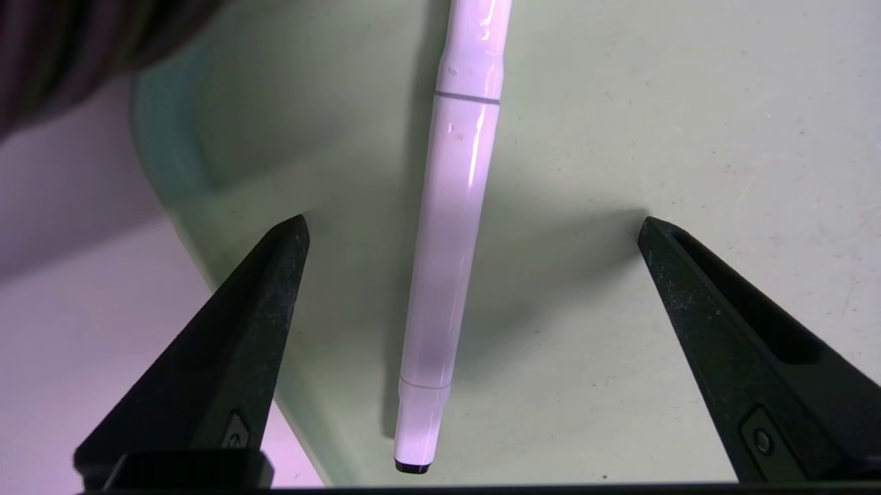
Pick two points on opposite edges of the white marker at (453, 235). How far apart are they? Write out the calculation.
Actual size ≈ 1.6 cm
Opposite edges: (417, 231), (476, 238)
Size in pixels = √((476 − 417)² + (238 − 231)²) = 59 px
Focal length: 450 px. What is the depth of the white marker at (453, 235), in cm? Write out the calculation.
Depth = focal length × actual size ÷ size in pixels = 450 × 1.6 ÷ 59 = 12.2 cm
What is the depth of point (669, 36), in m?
0.110
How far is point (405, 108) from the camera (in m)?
0.117
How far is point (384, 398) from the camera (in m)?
0.148
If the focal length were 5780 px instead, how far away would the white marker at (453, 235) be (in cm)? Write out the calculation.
Depth = focal length × actual size ÷ size in pixels = 5780 × 1.6 ÷ 59 = 156.7 cm
